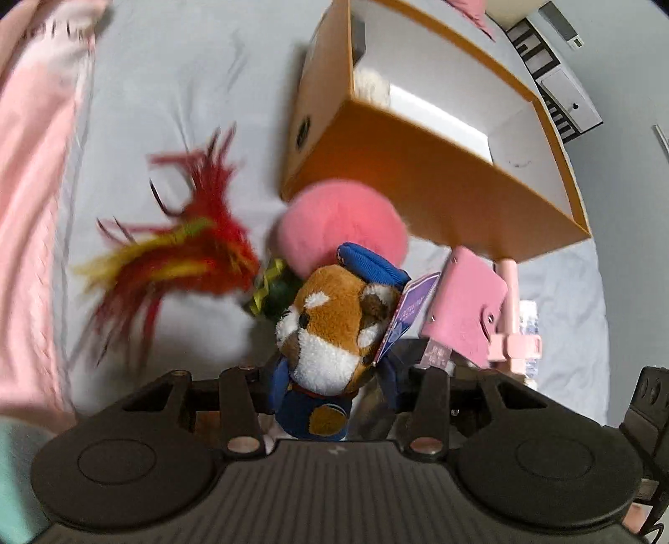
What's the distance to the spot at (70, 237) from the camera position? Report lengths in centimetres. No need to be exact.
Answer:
16 centimetres, roughly.
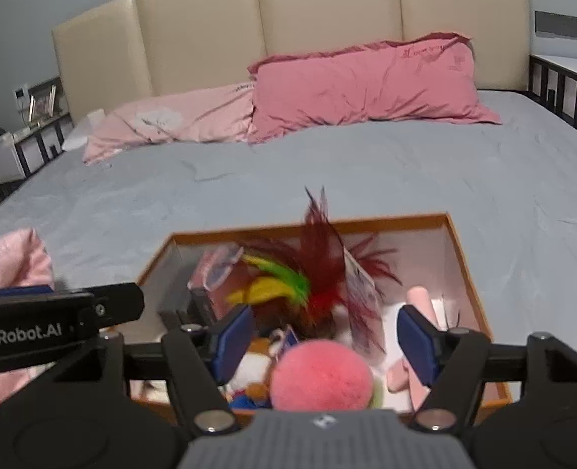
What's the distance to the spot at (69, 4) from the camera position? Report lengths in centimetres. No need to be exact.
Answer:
122 centimetres, roughly.
